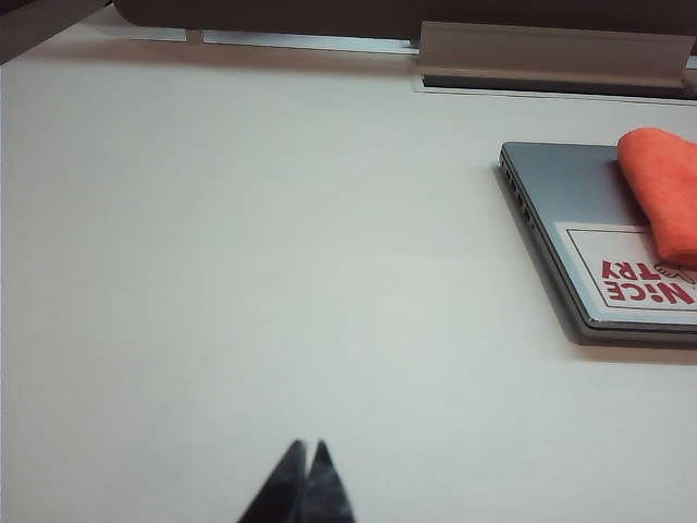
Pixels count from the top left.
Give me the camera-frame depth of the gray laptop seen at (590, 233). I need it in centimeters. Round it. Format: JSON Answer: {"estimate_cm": 33}
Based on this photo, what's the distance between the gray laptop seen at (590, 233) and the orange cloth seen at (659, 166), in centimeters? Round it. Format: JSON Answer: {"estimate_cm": 9}
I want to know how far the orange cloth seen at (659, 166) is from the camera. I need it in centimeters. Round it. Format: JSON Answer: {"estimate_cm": 36}
